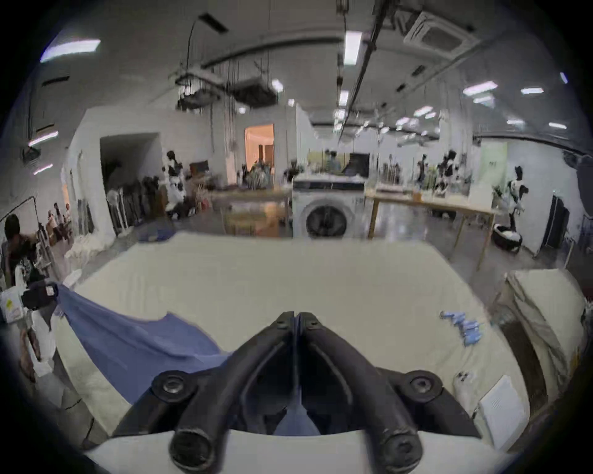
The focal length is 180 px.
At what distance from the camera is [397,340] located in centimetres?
38.5

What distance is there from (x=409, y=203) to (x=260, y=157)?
19.184ft

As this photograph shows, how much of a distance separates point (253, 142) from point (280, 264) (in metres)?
6.322

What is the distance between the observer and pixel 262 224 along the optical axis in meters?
1.670

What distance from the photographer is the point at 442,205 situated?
1.178 m

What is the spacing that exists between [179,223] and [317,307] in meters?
3.630

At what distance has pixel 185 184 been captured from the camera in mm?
3864

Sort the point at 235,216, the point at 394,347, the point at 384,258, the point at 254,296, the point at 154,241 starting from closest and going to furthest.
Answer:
1. the point at 394,347
2. the point at 254,296
3. the point at 384,258
4. the point at 154,241
5. the point at 235,216

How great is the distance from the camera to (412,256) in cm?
76.9

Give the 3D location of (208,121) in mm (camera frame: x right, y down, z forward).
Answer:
(-3133, -4124, 4843)

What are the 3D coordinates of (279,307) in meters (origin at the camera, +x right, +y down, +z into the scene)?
(-0.055, 0.231, 0.548)

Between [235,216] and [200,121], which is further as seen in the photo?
[200,121]

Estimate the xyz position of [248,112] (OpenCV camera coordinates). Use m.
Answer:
(-1.750, -4.563, 5.249)

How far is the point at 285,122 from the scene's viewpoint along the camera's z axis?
17.340ft

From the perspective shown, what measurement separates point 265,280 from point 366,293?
1.278 ft

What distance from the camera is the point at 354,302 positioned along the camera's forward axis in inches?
21.59

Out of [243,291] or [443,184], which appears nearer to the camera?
[243,291]

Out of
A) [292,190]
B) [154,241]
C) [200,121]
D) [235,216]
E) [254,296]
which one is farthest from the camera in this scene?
[200,121]

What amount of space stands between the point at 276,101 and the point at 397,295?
265.32 inches

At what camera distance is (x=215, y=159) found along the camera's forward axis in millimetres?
5419

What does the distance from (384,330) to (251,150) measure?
22.169 feet

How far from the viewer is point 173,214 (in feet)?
10.684

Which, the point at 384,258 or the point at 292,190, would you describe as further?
the point at 292,190
